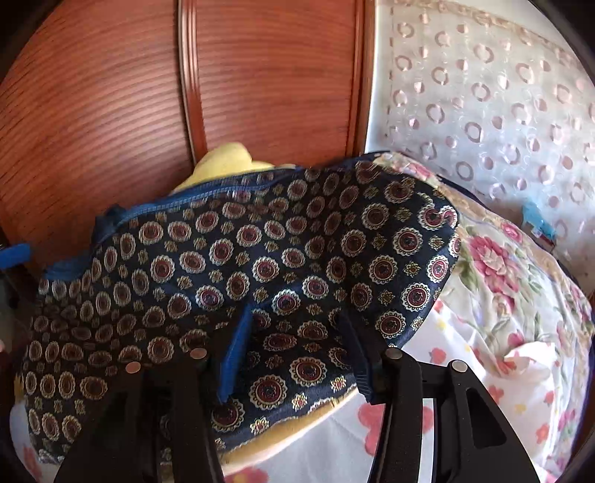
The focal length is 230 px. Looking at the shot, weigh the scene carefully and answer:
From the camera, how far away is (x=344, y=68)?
74.3 cm

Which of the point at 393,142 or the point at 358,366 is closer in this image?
the point at 358,366

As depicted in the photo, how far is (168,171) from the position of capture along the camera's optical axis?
1.940 ft

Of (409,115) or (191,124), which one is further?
(409,115)

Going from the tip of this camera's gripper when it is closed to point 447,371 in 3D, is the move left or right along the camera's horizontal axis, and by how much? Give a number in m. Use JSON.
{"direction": "right", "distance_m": 0.052}

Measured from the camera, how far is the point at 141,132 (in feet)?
1.51

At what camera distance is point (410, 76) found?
3.605 ft

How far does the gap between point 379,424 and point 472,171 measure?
165.2 centimetres

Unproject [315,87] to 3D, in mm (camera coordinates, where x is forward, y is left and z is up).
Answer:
(735, -69, 651)

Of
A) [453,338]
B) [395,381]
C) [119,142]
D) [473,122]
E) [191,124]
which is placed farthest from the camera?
[473,122]

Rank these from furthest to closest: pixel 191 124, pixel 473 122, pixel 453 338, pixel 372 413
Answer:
1. pixel 473 122
2. pixel 191 124
3. pixel 453 338
4. pixel 372 413

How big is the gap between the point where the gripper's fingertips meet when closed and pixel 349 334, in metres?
0.04

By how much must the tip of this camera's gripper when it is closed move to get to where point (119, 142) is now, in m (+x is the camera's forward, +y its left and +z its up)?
(0.301, 0.482, 0.340)

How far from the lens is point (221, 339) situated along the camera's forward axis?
0.265ft

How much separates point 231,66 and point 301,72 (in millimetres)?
278

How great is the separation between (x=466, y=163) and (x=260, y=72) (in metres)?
1.39

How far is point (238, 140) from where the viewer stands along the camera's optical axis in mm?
679

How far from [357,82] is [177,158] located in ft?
2.79

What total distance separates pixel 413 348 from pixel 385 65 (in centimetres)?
182.5

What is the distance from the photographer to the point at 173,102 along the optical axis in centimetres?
47.4

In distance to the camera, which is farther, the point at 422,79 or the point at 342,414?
the point at 422,79

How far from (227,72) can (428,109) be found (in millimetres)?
1360

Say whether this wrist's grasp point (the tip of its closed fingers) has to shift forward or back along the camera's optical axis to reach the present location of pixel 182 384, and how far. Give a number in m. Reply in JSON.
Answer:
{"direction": "back", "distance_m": 0.075}

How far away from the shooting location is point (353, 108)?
93.2cm

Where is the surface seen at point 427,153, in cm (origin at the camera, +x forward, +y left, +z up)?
(136.7, -92.7, 72.8)

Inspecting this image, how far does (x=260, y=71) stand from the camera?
0.56 m

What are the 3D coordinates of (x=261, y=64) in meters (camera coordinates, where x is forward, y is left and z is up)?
(0.549, 0.118, 0.604)
